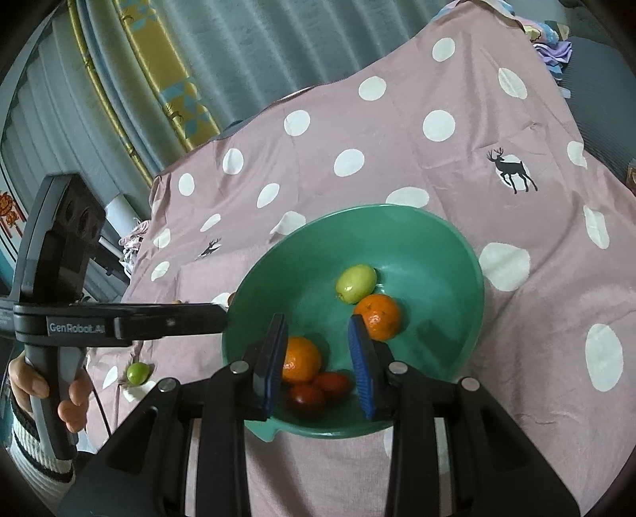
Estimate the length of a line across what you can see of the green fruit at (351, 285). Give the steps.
True size ≈ 4.6 cm
Edge pixels: (337, 296), (374, 270)
Apparent size = √((374 − 337)² + (296 − 270)²) = 45 px
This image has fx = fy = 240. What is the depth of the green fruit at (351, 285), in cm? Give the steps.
Depth = focal length × true size / apparent size = 240 × 4.6 / 45 = 24.5 cm
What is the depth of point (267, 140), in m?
0.552
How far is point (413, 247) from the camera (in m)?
0.220
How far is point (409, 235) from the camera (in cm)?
21.8
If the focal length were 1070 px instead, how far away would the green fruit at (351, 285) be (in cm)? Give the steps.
Depth = focal length × true size / apparent size = 1070 × 4.6 / 45 = 109.4 cm
